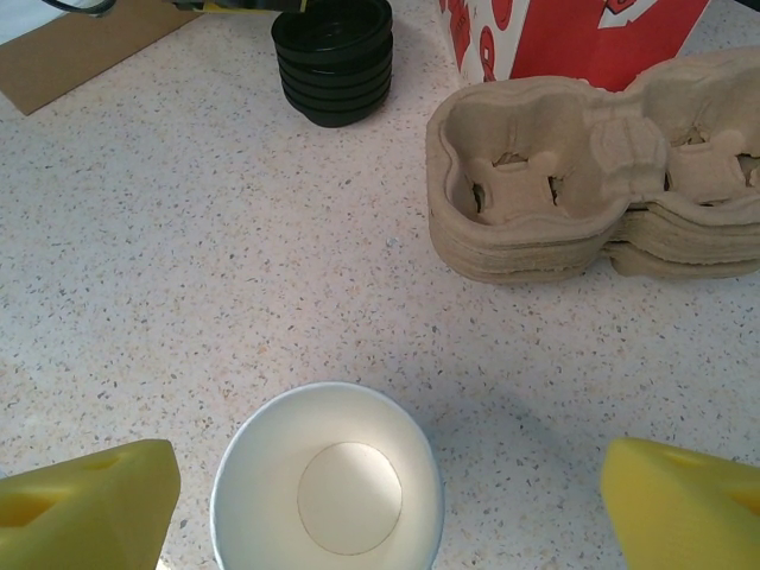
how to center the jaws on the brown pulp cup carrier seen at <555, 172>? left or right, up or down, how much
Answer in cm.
right 10.5, up 1.0
